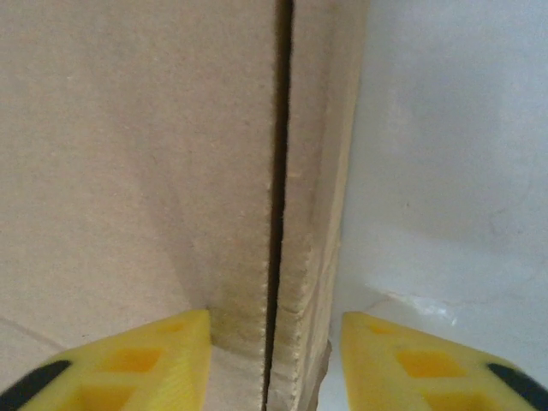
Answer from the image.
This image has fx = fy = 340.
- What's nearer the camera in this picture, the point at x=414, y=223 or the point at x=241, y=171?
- the point at x=241, y=171
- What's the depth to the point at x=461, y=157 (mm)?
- 102mm
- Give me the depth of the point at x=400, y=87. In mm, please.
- 103mm
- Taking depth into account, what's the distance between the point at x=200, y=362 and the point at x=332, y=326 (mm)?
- 73mm
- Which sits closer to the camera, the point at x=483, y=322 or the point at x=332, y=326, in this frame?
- the point at x=483, y=322
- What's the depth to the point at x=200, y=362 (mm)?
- 81mm
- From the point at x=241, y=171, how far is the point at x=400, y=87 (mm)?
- 61mm
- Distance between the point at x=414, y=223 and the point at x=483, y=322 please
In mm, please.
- 41mm
